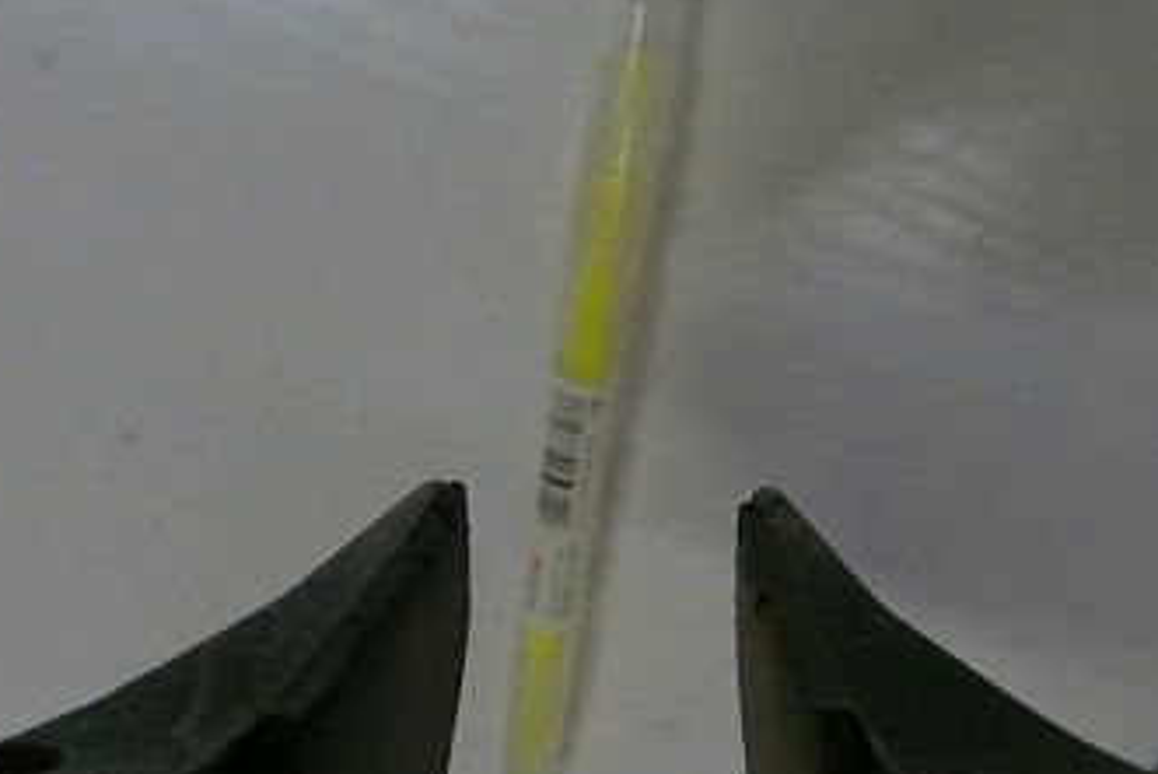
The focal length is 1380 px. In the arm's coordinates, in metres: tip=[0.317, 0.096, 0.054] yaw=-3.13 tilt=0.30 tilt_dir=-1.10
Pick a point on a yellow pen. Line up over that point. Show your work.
Yellow pen: at (624, 173)
Where the gripper would land: (647, 326)
Gap right in the picture ≈ -0.003 m
Gap up in the picture ≈ 0.022 m
Picture right, in the arm's axes = (cos(yaw), sin(yaw)) = (cos(-3.13), sin(-3.13)) = (-1.000, -0.012)
Picture up, in the arm's axes = (-sin(yaw), cos(yaw)) = (0.012, -1.000)
Move = gap right * picture right + gap up * picture up = -0.003 * (-1.000, -0.012) + 0.022 * (0.012, -1.000) = (0.003, -0.022) m
New position = tip + move = (0.317, 0.096) + (0.003, -0.022) = (0.320, 0.074) m
Distance to move = sqrt(0.003^2 + (-0.022)^2) = 0.022 m
Lined up to begin with (within 0.02 m)? 0.022 >= 0.02, so no
